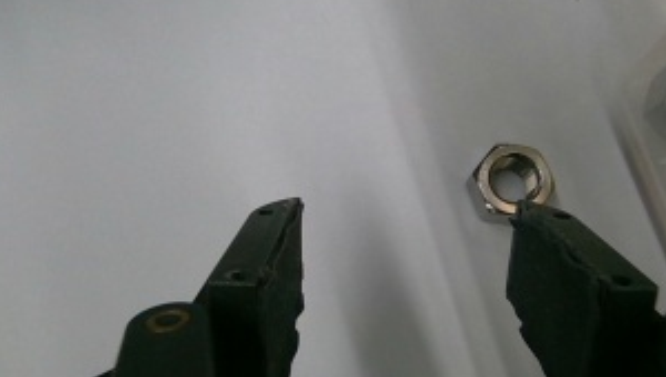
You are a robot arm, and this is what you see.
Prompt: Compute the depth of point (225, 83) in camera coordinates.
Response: 15.9 cm

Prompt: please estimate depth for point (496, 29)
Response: 15.9 cm

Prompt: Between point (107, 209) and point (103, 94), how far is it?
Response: 3.9 cm

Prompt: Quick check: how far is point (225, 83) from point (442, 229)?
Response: 8.4 cm

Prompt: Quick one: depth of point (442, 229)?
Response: 14.4 cm

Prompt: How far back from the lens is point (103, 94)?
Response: 16.1 cm

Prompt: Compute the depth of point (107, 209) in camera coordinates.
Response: 15.1 cm

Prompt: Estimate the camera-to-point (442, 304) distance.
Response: 13.8 cm

